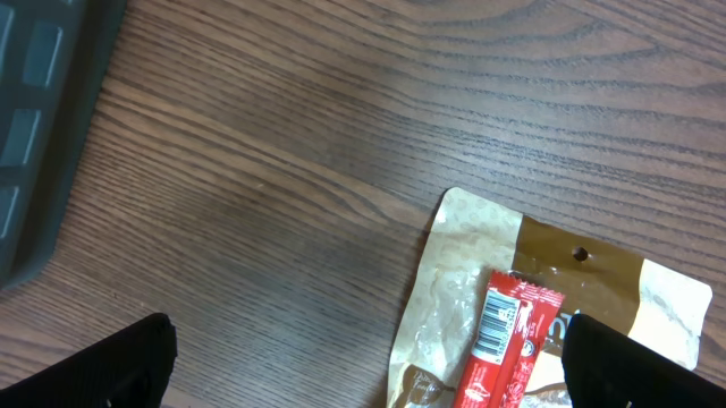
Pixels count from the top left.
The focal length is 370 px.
Input: Suppose a hand presses on the camera-view right side of the red wrapper and shoves it sideways; will the red wrapper go toward the gripper or away from the gripper?
Output: toward the gripper
Input: From the viewpoint of someone standing in front of the camera but facing toward the lens, on which side, right or left, does the red wrapper sit relative to the brown snack pouch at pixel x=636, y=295?
Output: right
Input: Which way, left or right, should you tell someone standing in front of the camera and facing it to turn so the brown snack pouch is straight ahead?
Output: left
